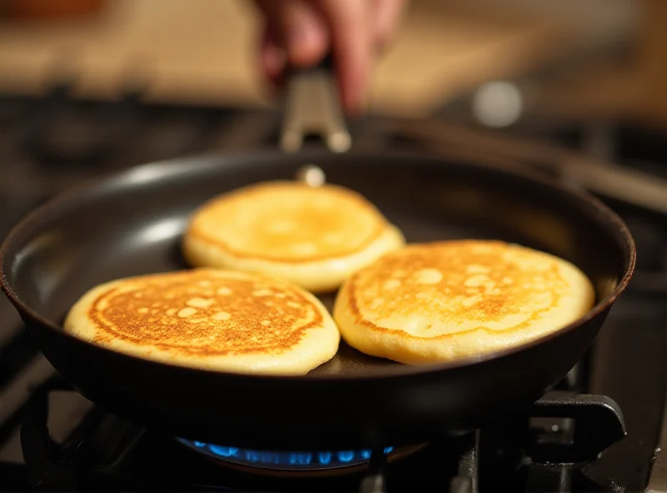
Prompt: How far from the camera would you say the pancake at column 209, row 321 is? Use centimeters.
Response: 49.0

Prompt: Can you estimate how long the pancake at column 209, row 321 is? Use centimeters.
Response: 10.3

